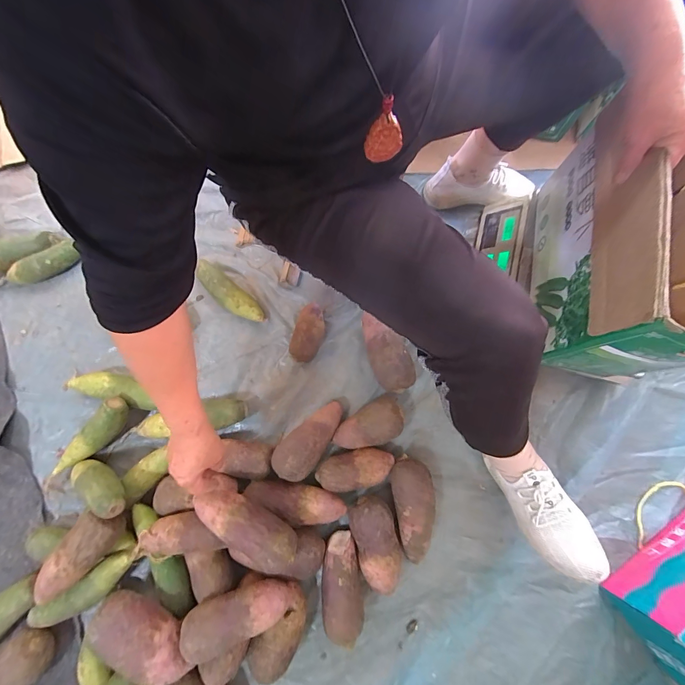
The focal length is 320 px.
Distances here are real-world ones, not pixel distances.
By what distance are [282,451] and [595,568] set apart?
503 millimetres

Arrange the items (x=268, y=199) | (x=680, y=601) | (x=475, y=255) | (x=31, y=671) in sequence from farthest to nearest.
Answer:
(x=31, y=671), (x=680, y=601), (x=268, y=199), (x=475, y=255)

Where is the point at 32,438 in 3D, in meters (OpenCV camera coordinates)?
(-0.630, 0.195, 0.654)

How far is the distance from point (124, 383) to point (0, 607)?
0.40 m

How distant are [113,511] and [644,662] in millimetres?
926

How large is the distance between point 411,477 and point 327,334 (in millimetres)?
324

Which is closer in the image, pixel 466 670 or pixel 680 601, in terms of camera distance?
pixel 680 601

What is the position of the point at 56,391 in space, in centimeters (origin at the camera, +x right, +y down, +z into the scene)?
(-59.6, 10.2, 67.0)

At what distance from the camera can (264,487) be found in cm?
58.0

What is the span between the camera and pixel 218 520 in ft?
1.62

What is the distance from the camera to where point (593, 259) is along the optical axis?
434 millimetres

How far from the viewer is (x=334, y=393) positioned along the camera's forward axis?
664 millimetres

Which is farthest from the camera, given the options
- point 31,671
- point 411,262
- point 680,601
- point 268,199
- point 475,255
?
point 31,671

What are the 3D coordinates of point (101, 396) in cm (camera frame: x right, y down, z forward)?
(-47.0, 10.5, 62.7)

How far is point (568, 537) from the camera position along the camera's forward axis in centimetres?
47.9

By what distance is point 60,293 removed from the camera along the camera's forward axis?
2.398ft

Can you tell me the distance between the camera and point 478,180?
2.210 feet

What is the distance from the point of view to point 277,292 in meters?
0.71

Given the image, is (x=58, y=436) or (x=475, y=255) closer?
(x=475, y=255)

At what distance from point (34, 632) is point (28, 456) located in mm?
302

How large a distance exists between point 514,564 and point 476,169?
0.77 meters

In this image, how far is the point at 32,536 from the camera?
57.1cm

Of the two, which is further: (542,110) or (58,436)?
(58,436)
